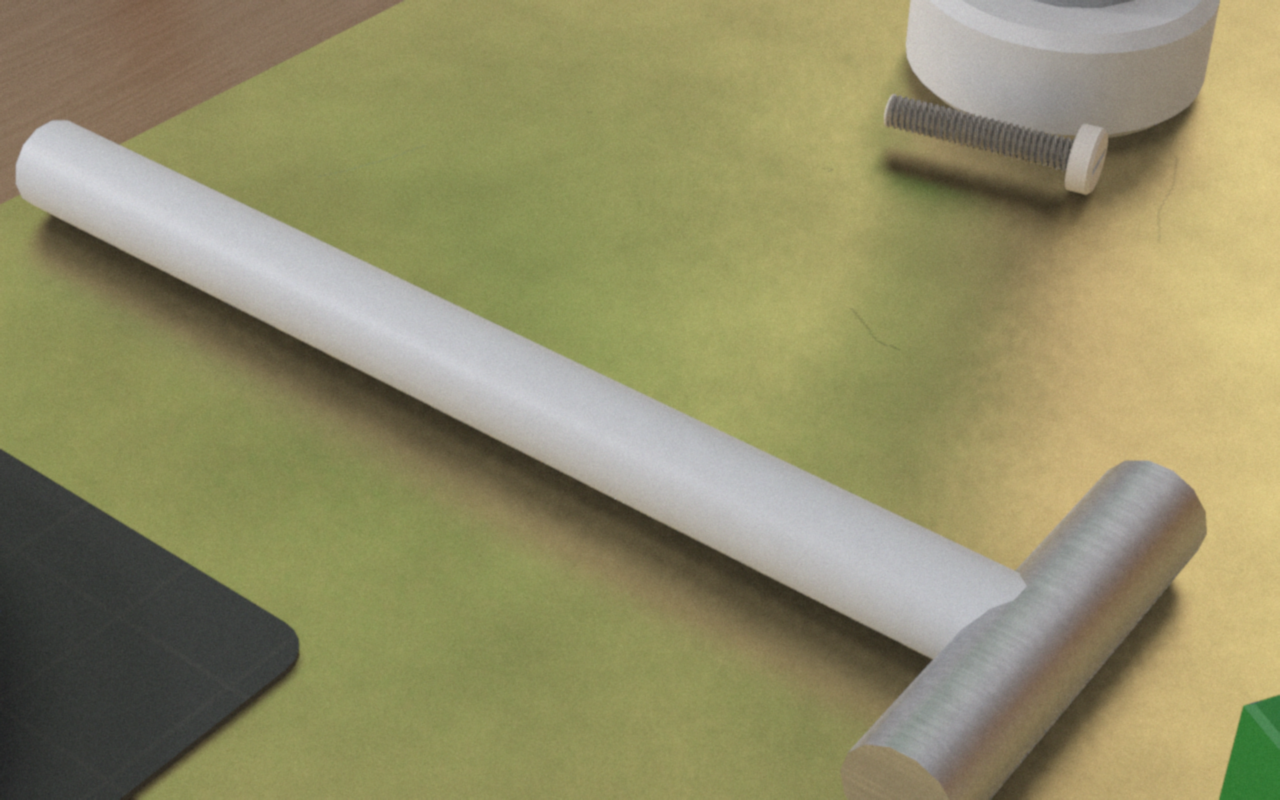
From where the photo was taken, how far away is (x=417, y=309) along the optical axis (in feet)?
1.834

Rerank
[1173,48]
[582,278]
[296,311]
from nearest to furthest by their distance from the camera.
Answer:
1. [296,311]
2. [582,278]
3. [1173,48]

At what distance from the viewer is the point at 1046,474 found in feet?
1.820

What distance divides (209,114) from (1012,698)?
1.068 ft

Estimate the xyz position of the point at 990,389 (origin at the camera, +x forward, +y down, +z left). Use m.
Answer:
(0.580, -0.003, -0.088)

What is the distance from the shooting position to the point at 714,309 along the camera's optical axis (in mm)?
605

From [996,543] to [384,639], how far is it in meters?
0.143

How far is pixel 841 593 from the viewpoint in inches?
19.69

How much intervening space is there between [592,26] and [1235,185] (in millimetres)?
203

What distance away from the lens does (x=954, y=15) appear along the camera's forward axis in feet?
2.185

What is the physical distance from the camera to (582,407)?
1.748 ft

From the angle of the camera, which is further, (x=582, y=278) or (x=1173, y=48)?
(x=1173, y=48)

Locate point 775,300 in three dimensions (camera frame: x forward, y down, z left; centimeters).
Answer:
(60.8, -2.6, -3.6)

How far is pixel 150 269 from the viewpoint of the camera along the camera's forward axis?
61.4cm

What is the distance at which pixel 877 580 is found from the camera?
0.494m

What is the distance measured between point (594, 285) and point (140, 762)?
19.5 centimetres

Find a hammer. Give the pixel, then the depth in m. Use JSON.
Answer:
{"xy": [689, 475], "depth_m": 0.517}
